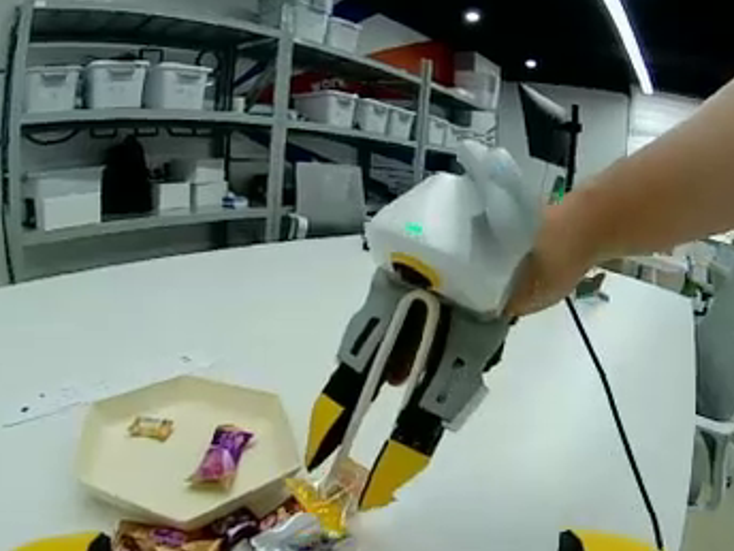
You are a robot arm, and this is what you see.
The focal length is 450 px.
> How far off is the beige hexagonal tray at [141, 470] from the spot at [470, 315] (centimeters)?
Approximately 30.5 centimeters.
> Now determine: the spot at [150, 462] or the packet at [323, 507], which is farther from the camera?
I think the spot at [150, 462].
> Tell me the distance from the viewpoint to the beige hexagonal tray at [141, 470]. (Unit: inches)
Somewhere near 13.0 inches.
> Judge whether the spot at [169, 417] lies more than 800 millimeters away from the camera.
no
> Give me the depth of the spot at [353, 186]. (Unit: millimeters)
The camera is 3012 millimeters from the spot at [353, 186].
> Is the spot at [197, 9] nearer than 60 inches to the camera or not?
no
